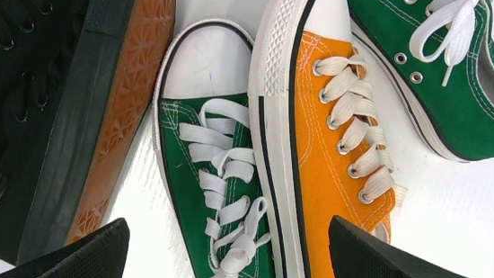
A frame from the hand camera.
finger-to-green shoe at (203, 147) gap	3.6 in
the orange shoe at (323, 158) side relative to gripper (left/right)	Right
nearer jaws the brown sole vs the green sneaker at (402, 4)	The brown sole
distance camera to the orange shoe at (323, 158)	8.6 in
